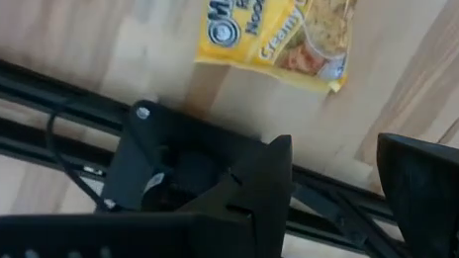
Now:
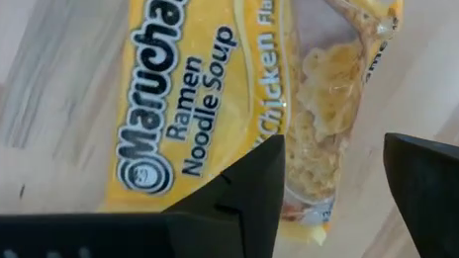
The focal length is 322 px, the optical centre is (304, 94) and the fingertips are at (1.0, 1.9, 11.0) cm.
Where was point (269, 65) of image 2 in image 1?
out of view
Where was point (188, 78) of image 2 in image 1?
out of view
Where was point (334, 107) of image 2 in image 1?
out of view
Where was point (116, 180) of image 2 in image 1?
[205, 35]
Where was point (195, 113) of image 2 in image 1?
out of view
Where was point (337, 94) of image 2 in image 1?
out of view
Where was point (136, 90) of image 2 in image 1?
out of view
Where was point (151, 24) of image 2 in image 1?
out of view
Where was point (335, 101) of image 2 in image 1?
out of view
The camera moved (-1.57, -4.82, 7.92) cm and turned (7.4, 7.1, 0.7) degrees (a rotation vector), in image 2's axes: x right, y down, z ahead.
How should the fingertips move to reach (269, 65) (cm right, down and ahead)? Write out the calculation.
In image 1: out of view, so can't triangulate
Depth by eye ≈ 12.6 cm
Right of the camera = (x - centre x) * depth / focal length = (269 - 304) * 12.6 / 322 = -1.4 cm
Down from the camera = (y - centre y) * depth / focal length = (65 - 94) * 12.6 / 322 = -1.1 cm
Offset = (right, down, depth) - fingertips = (-1.4, -1.1, 12.6) - (1.0, 1.9, 11.0) = (-2.4, -3.0, 1.6) cm
If I closed now, would that point be between the fingertips? no
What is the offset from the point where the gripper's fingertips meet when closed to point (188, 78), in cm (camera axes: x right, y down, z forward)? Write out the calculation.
In image 1: out of view, so can't triangulate
Depth by eye ≈ 12.2 cm
Right of the camera = (x - centre x) * depth / focal length = (188 - 304) * 12.2 / 322 = -4.4 cm
Down from the camera = (y - centre y) * depth / focal length = (78 - 94) * 12.2 / 322 = -0.6 cm
Offset = (right, down, depth) - fingertips = (-4.4, -0.6, 12.2) - (1.0, 1.9, 11.0) = (-5.4, -2.5, 1.2) cm
If I closed now, would that point be between the fingertips? no
